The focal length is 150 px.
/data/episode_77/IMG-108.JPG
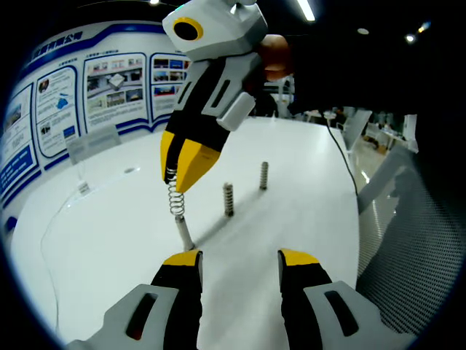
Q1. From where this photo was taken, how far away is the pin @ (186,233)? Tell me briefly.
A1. About 16.9 cm.

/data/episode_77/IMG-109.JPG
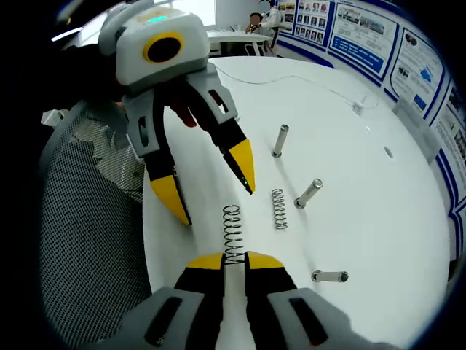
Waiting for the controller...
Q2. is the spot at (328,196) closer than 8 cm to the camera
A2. Nope.

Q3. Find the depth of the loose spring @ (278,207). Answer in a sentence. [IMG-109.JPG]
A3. Its depth is about 19.7 cm.

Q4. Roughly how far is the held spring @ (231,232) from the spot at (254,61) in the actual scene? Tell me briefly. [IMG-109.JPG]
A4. Somewhere around 68.6 cm.

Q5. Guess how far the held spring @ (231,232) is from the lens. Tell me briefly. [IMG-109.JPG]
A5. Roughly 18.0 cm.

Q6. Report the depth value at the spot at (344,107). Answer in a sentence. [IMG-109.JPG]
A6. The spot at (344,107) sits about 35.9 cm away.

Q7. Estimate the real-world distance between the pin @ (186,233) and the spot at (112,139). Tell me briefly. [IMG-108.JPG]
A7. Approximately 110.4 cm.

